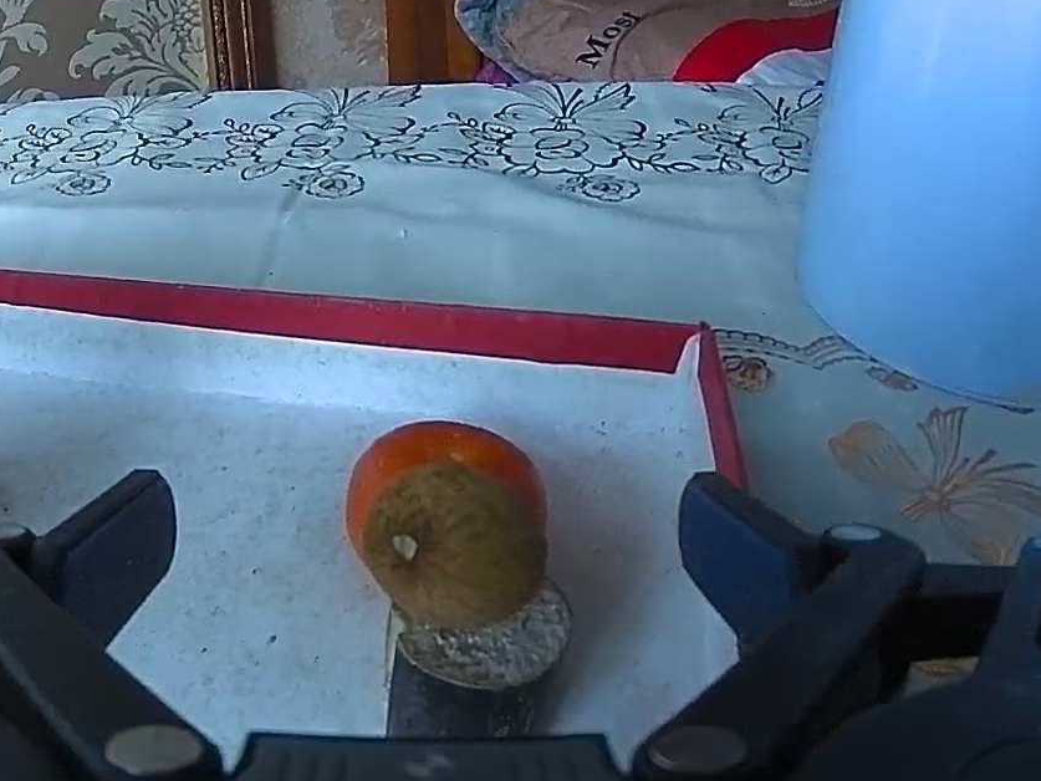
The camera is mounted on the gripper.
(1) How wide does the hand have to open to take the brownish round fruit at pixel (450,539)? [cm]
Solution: Approximately 2.7 cm.
